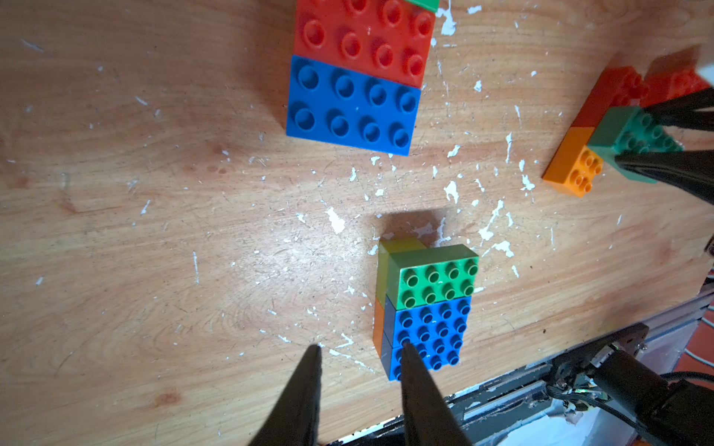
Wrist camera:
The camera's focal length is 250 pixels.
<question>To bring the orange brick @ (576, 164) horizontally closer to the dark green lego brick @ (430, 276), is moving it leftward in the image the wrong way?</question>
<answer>no</answer>
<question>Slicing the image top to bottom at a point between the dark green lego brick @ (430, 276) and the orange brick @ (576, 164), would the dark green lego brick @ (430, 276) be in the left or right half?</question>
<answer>left</answer>
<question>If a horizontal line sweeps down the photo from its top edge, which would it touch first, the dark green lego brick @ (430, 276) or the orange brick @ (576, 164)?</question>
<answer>the orange brick</answer>
